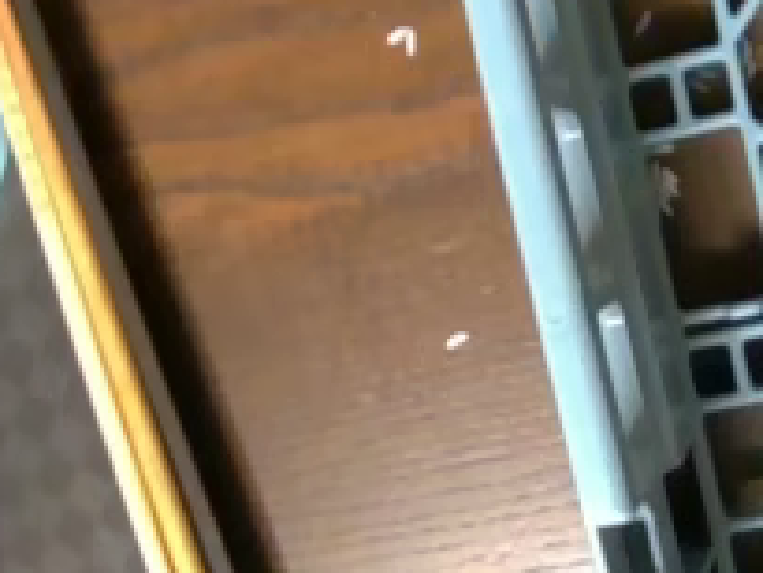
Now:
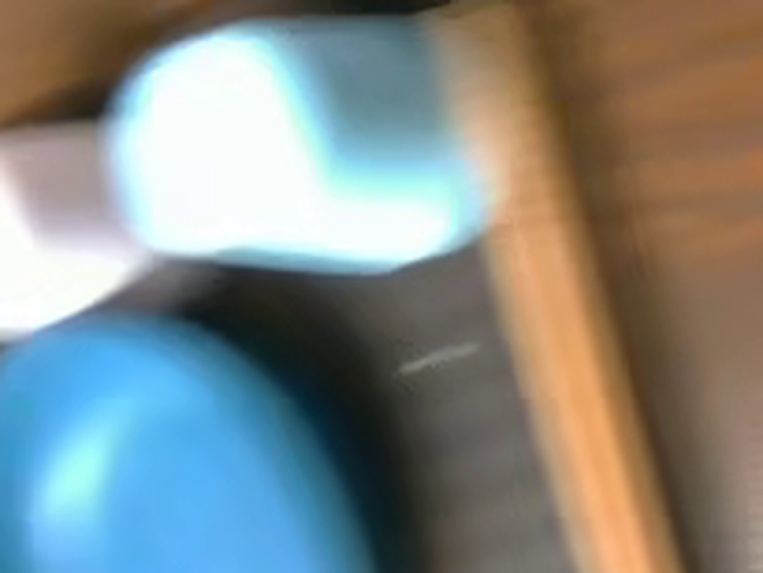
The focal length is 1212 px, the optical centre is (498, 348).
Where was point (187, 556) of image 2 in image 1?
out of view
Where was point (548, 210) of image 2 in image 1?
[58, 190]
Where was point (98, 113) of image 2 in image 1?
out of view
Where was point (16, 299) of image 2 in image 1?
out of view
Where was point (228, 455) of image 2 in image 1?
out of view
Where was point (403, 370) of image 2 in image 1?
out of view
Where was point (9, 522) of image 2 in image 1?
out of view
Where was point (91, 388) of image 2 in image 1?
out of view
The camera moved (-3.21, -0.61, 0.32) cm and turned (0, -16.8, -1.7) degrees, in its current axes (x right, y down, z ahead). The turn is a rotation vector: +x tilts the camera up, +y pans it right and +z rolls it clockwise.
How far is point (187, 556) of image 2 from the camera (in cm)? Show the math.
Match in image 1: out of view, so can't triangulate
Estimated depth ≈ 45.4 cm
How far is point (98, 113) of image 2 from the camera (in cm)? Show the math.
Match in image 1: out of view, so can't triangulate
Estimated depth ≈ 46.1 cm
